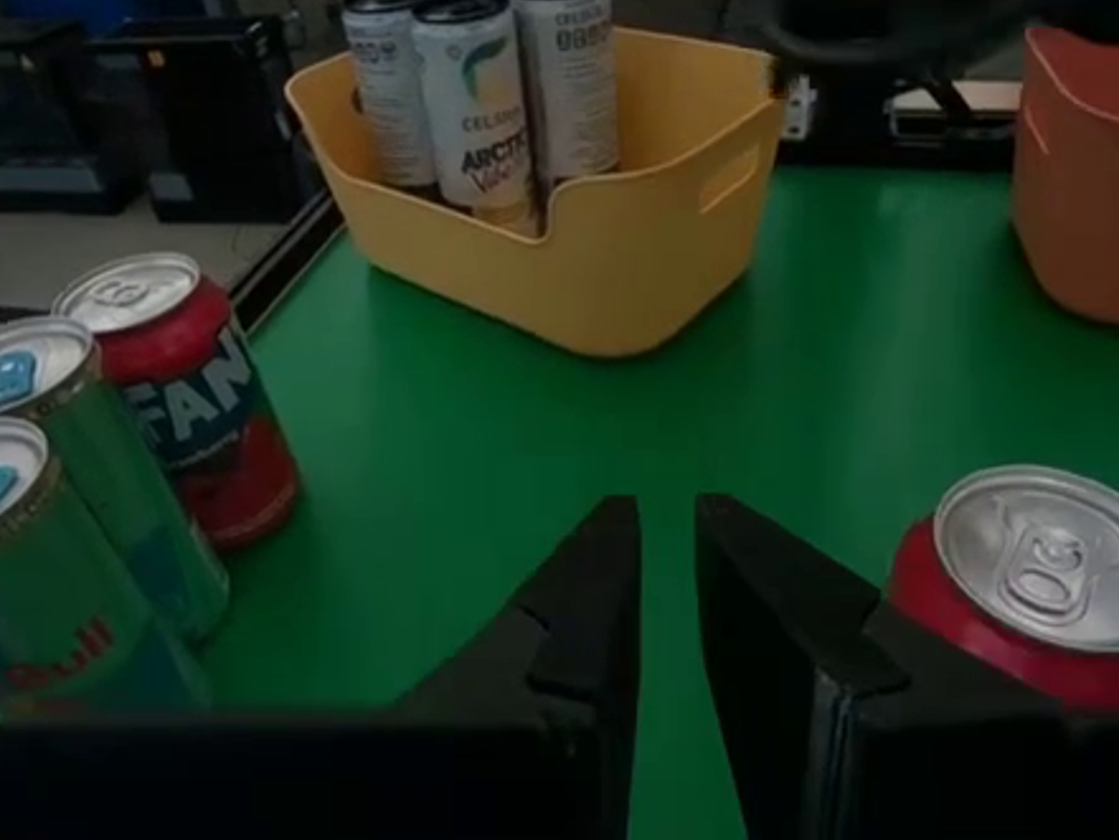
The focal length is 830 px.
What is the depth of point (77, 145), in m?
2.44
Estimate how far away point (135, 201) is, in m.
2.60
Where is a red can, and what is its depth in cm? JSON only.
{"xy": [145, 298], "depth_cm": 30.7}
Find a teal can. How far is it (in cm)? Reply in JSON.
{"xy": [21, 371], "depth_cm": 25.7}
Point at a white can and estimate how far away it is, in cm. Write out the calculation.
Location: (465, 44)
Endpoints: (431, 123), (524, 110)
Size in pixels = √((524 − 431)² + (123 − 110)²) = 94 px
Real size ≈ 5.2 cm
Depth = focal length × real size / size in pixels = 830 × 5.2 / 94 = 45.9 cm
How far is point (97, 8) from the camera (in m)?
2.66
